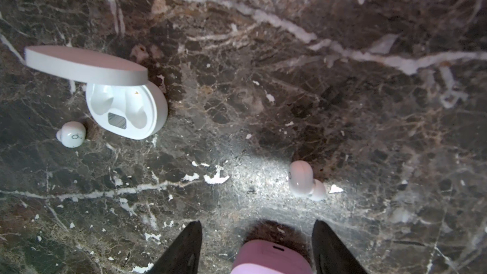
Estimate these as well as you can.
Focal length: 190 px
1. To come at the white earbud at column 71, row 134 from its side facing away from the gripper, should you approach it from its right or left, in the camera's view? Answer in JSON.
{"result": "left"}
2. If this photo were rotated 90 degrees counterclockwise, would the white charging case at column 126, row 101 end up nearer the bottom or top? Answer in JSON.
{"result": "bottom"}
